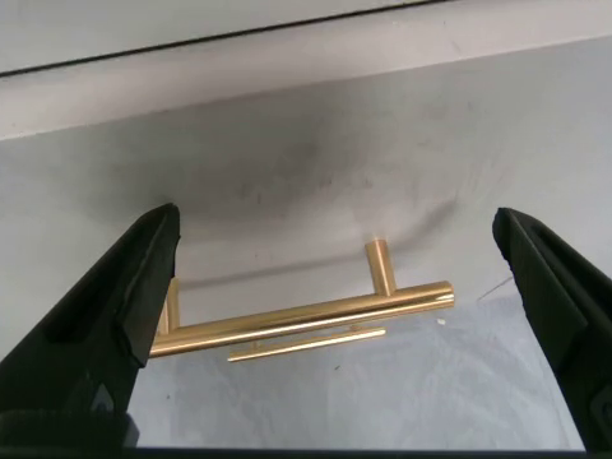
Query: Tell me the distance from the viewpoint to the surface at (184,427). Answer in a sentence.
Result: I'd say 588 mm.
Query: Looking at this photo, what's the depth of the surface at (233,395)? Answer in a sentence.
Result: It's about 590 mm away.
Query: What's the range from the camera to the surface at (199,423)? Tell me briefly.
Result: Close to 586 mm.
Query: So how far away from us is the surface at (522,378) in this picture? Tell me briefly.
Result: Close to 562 mm.
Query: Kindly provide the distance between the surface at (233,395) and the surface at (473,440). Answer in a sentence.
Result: I get 325 mm.
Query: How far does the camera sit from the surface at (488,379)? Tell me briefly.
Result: Maybe 564 mm.
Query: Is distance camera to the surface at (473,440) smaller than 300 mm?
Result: No.
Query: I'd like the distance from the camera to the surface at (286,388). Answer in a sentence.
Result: It's 584 mm away.
